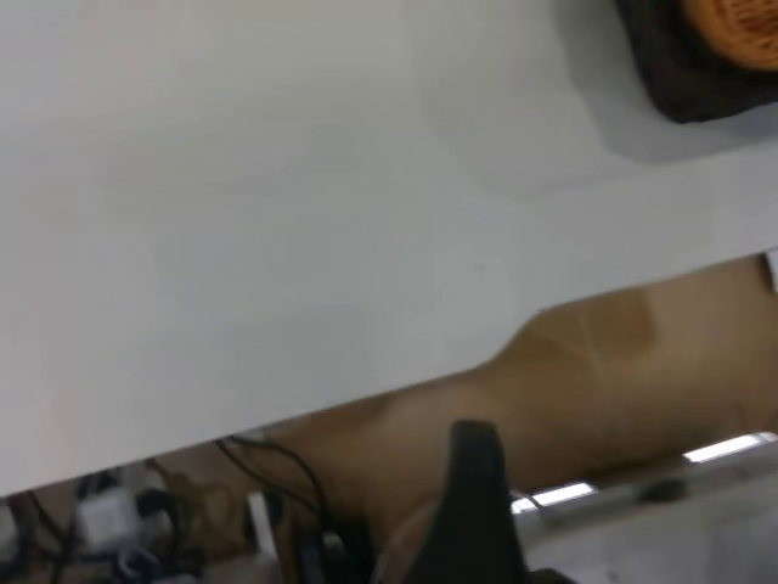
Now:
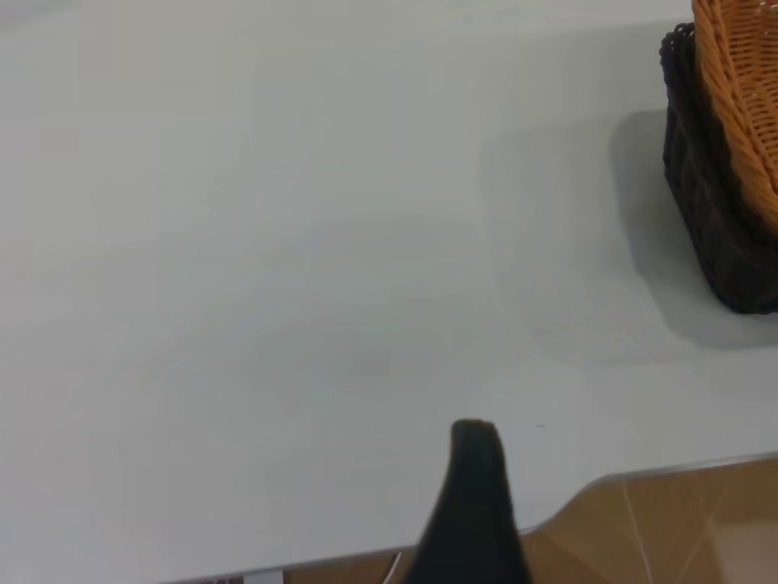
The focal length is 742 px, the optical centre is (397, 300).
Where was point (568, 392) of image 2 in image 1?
[506, 227]
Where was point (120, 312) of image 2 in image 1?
[21, 191]
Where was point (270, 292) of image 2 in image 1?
[181, 151]
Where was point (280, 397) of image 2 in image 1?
[213, 267]
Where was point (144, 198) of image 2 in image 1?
[16, 52]
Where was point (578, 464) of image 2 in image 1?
[519, 299]
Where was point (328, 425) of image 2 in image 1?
[268, 290]
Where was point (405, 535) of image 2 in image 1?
[358, 388]
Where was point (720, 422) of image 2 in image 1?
[656, 240]
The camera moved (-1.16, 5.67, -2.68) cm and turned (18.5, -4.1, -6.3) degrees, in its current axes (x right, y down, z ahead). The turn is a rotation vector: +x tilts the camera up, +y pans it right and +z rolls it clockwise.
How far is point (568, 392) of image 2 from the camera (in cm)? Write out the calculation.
Match in image 1: (506, 227)
Lens distortion: small
With the camera's turn undone = (506, 227) rotated by (-18.5, 4.1, 6.3) degrees = (559, 486)
Parallax in y = 486 - 392 = 94 px
Pixels from centre = 486 - 300 = 186 px
Depth = (focal length * move down - pixels from centre * move ahead) / parallax = (742 * 5.67 - 186 * (-2.68)) / 94 = (4207.14 - (-498.48)) / 94 = 4705.62 / 94 = 50.1 cm
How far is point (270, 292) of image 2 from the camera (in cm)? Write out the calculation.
Match in image 1: (181, 151)
Lens distortion: small
With the camera's turn undone = (181, 151) rotated by (-18.5, 4.1, 6.3) degrees = (245, 374)
Parallax in y = 374 - 292 = 82 px
Pixels from centre = 374 - 300 = 74 px
Depth = (focal length * move down - pixels from centre * move ahead) / parallax = (742 * 5.67 - 74 * (-2.68)) / 82 = (4207.14 - (-198.32)) / 82 = 4405.46 / 82 = 53.7 cm
